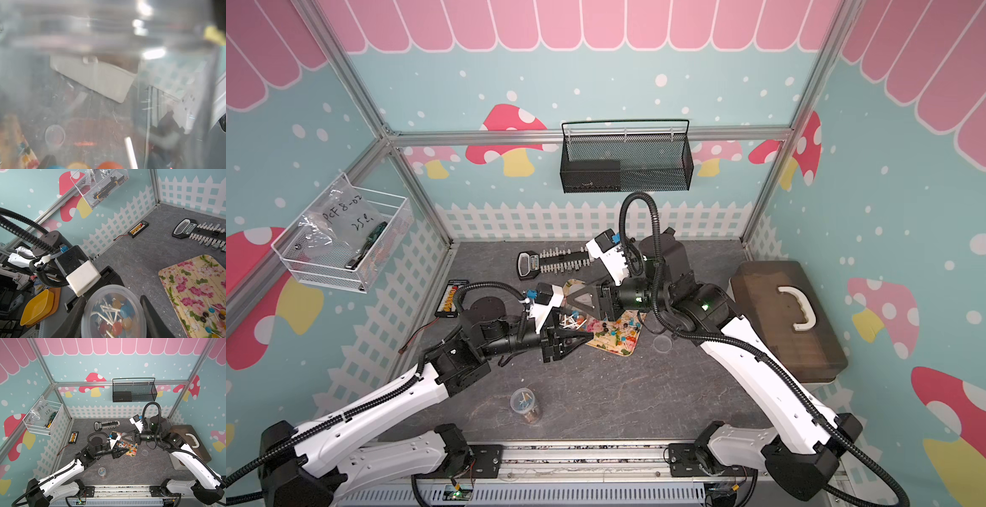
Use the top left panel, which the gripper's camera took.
Operator: Distance of the spot at pixel <66, 158> from the lens?
Robot: 14.6 in
Operator: depth check: the spot at pixel <6, 159> vs the spot at pixel <217, 165>, which is farther
Robot: the spot at pixel <217, 165>
Operator: How far is it from the spot at pixel <217, 165> over to the spot at pixel <66, 158>?
Robot: 18.4 in
Operator: Work out how far the spot at pixel <213, 147> is from the camera's viewpoint.
Robot: 24.4 in
Operator: How far apart are the spot at pixel <6, 159> and the spot at pixel <213, 147> in real space, point to point?
Robot: 24.5 in
